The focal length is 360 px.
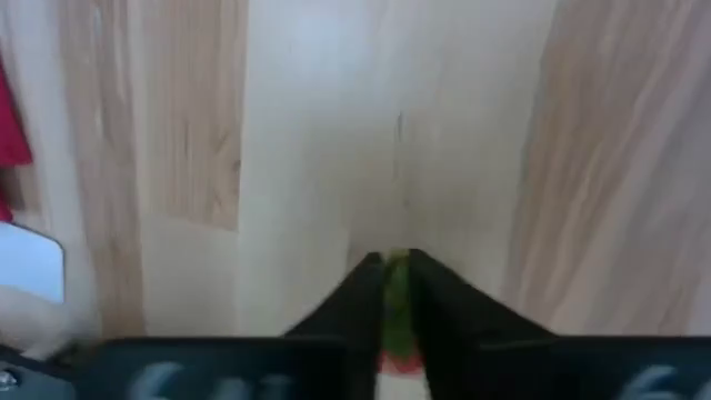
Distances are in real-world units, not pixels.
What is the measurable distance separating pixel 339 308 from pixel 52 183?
0.154 meters

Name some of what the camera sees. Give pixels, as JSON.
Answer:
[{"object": "tiny red-and-green toy fruit", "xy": [396, 299]}]

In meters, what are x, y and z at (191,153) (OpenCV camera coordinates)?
(-0.063, -0.019, 0.134)

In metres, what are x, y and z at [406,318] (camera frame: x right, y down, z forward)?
(0.013, 0.032, 0.099)

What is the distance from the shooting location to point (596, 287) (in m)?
0.121

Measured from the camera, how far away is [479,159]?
11.5 centimetres

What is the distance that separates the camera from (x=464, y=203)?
0.121 metres

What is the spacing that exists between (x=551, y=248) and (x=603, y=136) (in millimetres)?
38

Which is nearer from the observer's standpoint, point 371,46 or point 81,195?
point 371,46

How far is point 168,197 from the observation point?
143mm

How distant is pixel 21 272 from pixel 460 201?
20.5cm

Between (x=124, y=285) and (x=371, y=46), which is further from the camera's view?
(x=124, y=285)

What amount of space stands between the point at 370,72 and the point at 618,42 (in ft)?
0.228

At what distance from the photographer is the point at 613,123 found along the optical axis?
0.104 metres

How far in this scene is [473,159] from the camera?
0.115 m

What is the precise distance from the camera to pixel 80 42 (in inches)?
5.08

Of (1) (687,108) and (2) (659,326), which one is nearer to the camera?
(1) (687,108)

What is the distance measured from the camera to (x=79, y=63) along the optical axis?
13.2 cm
